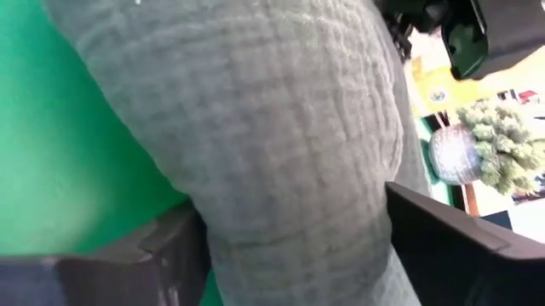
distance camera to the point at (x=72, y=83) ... 10.5 cm
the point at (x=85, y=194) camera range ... 9.9 cm
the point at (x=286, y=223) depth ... 7.6 cm
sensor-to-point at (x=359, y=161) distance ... 8.4 cm
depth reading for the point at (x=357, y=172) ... 8.3 cm
